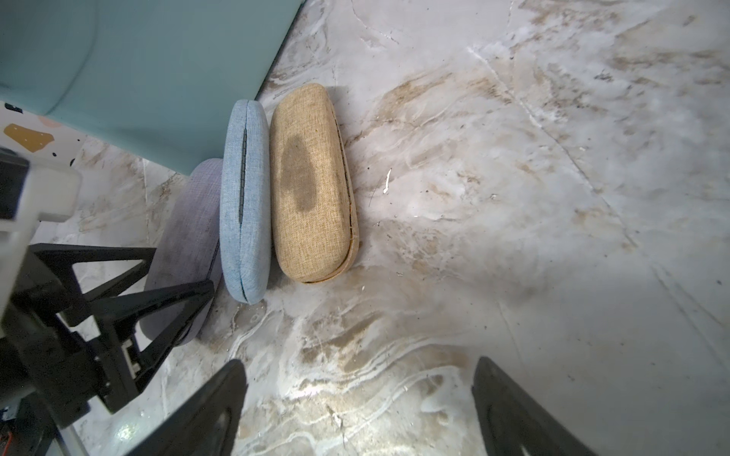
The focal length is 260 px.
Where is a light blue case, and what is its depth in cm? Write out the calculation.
Location: (244, 184)
Edge pixels: (245, 100), (245, 302)
Span in pixels = 302 − 100 = 202 px
Actual span ≈ 14.3 cm
Depth = focal length × actual span ÷ span in pixels = 260 × 14.3 ÷ 202 = 18.4 cm
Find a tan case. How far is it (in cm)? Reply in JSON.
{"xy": [313, 198], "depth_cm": 17.8}
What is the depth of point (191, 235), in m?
0.216
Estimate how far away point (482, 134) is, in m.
0.177
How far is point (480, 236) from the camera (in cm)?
15.9
